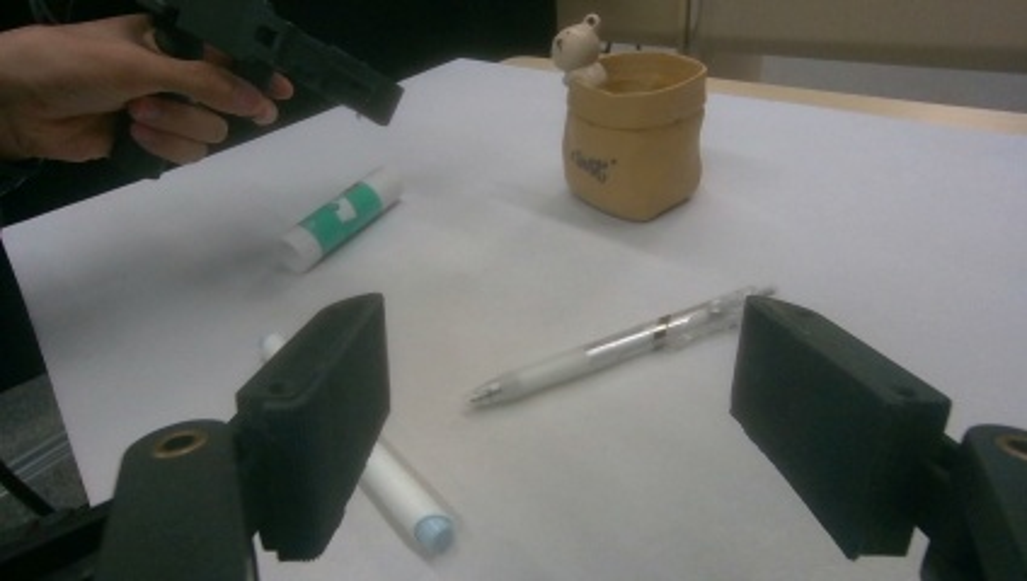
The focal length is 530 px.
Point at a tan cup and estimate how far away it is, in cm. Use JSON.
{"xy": [633, 163], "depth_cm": 29.0}
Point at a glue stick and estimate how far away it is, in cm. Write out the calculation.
Pixel: (345, 216)
Edges: (329, 203), (352, 234)
Apparent size = sqrt((352 - 329)**2 + (234 - 203)**2) = 39 px
Physical size ~ 2.4 cm
Distance from the camera = focal length * physical size / apparent size = 530 * 2.4 / 39 = 32.6 cm
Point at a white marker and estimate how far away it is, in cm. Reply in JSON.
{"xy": [415, 514], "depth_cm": 17.6}
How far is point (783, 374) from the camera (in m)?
0.084
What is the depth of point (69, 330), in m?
0.304
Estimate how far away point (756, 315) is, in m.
0.091
